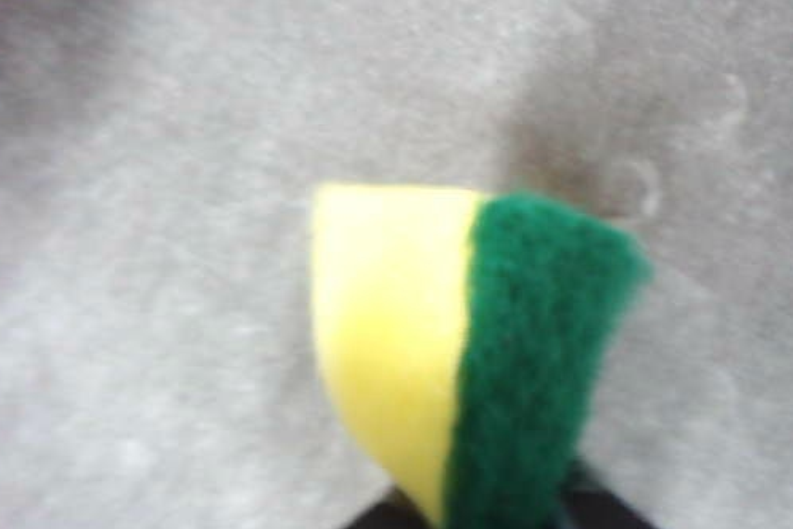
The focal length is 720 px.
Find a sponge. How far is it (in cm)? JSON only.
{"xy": [468, 306], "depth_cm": 10.0}
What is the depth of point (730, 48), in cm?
13.6
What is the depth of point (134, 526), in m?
0.15
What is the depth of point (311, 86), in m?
0.14
